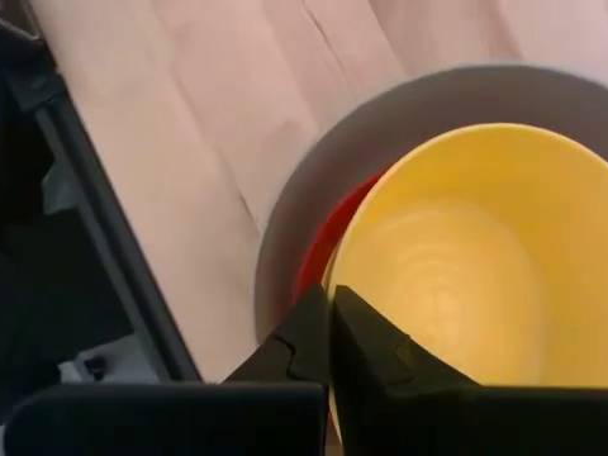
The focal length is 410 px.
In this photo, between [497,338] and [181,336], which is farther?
[181,336]

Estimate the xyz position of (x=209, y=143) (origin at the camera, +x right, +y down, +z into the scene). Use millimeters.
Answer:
(-47, -42, 203)

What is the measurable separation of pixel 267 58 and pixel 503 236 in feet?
0.438

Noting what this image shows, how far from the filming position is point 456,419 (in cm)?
4.0

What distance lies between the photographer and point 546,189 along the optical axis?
13.6 cm

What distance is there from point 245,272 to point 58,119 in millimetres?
123

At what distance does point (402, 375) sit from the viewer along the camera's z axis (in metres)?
0.062

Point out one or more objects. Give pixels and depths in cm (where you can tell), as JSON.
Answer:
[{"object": "red bowl", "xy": [316, 253]}, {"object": "yellow bowl", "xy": [499, 253], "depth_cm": 14.7}]

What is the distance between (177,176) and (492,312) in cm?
15.2

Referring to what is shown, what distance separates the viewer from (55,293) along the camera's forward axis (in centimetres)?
42.9

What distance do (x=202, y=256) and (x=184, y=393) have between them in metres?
0.175

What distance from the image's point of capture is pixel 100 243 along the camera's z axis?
0.676 feet

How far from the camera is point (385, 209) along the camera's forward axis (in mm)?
135

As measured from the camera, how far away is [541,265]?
146 mm

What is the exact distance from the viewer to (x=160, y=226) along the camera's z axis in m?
0.205

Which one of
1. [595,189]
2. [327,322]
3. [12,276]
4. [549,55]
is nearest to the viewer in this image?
[327,322]

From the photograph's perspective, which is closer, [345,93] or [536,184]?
[536,184]

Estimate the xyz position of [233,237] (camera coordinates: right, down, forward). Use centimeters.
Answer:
(-3.5, 0.5, 20.3)
